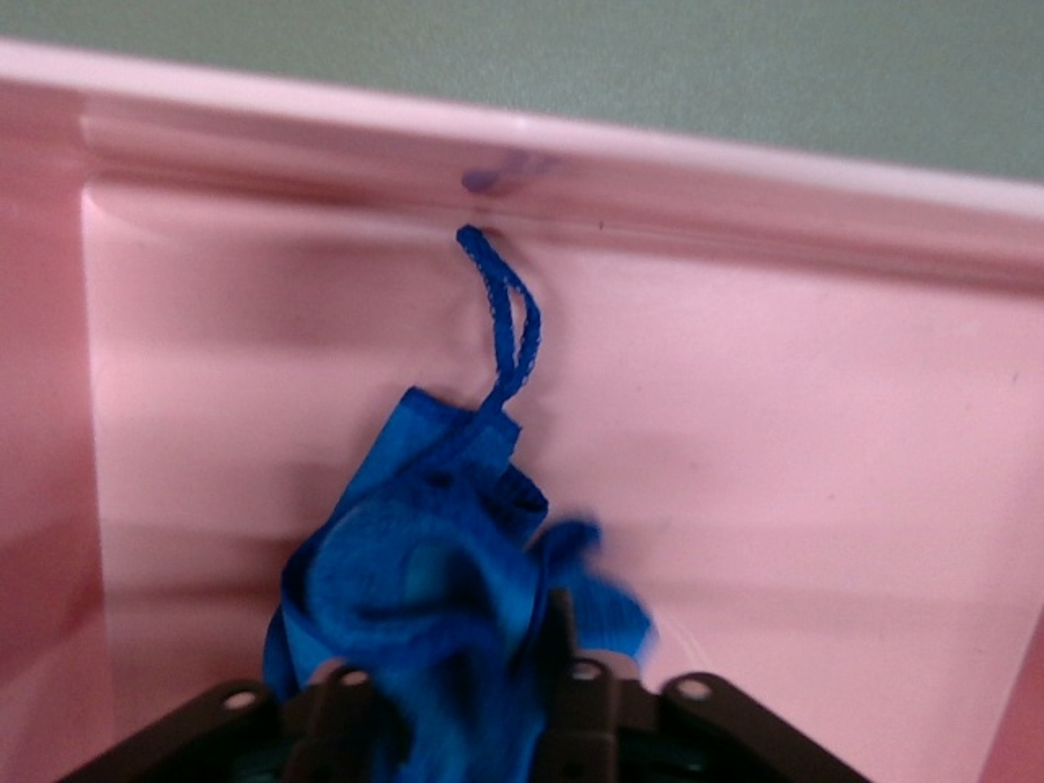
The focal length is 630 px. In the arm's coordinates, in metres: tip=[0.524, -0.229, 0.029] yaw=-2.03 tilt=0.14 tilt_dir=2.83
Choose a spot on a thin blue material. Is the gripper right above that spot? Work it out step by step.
Thin blue material: pixel (433, 604)
Spot straight below the gripper: (484, 623)
Gap right in the image ≈ -0.012 m
Gap up in the image ≈ 0.010 m
Image right, in the arm's axes = (cos(yaw), sin(yaw)) = (cos(-2.03), sin(-2.03)) = (-0.443, -0.896)
Image up, in the arm's axes = (-sin(yaw), cos(yaw)) = (0.896, -0.443)
Move = gap right × image right + gap up × image up = -0.012 × (-0.443, -0.896) + 0.010 × (0.896, -0.443) = (0.014, 0.006) m
Goal = tip + move = (0.524, -0.229) + (0.014, 0.006) = (0.538, -0.223) m
Distance to move = √(0.014² + 0.006²) = 0.015 m
Lined up (within 0.02 m)? 0.015 < 0.02, so yes
